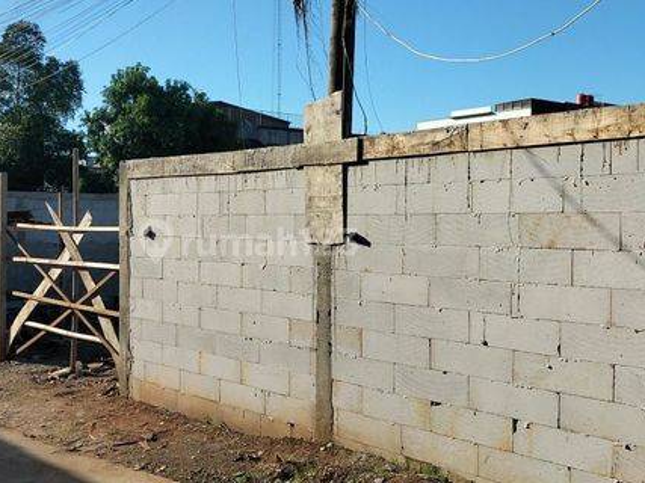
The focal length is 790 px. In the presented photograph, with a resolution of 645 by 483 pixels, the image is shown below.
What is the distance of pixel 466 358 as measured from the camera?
5.31 m

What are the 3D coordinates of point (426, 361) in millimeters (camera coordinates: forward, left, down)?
(5561, -713, 830)

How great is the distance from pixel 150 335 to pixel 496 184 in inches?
169

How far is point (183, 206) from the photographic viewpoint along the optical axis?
768 cm

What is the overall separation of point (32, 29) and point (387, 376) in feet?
110

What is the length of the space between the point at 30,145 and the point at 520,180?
29329mm

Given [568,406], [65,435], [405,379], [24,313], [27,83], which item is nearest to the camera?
[568,406]

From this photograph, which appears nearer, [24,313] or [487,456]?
[487,456]

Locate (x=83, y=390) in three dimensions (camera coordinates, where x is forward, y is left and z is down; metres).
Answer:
(8.79, 2.71, 1.69)

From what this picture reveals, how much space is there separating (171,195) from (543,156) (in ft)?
13.4

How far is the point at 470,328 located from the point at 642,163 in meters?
1.51

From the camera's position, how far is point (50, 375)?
9.48 metres

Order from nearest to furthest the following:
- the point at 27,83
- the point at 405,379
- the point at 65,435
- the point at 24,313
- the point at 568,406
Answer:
the point at 568,406 < the point at 405,379 < the point at 65,435 < the point at 24,313 < the point at 27,83

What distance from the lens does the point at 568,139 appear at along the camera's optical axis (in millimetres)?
4701

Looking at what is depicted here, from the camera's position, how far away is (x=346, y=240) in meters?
6.14

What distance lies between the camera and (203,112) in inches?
1124

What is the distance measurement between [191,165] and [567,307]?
158 inches

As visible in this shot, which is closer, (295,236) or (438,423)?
(438,423)

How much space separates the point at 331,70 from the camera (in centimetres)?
697

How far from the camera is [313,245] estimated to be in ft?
20.9

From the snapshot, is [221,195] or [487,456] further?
[221,195]

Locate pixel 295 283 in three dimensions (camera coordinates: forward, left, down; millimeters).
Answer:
(6539, 228, 342)

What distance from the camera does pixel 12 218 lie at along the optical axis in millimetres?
10754
